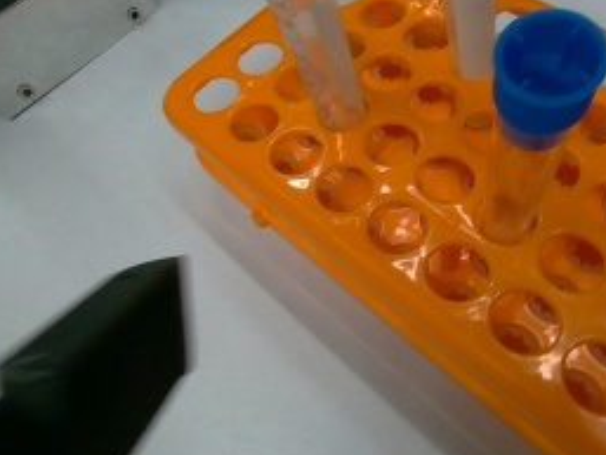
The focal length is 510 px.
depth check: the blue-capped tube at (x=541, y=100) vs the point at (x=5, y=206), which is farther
The point at (x=5, y=206)
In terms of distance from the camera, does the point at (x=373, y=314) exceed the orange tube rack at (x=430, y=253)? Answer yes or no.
Yes
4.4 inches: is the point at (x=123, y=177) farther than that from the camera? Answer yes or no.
Yes
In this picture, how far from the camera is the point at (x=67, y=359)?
2.5 inches
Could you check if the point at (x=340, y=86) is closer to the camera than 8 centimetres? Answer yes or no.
No
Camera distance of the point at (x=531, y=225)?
5.3 inches
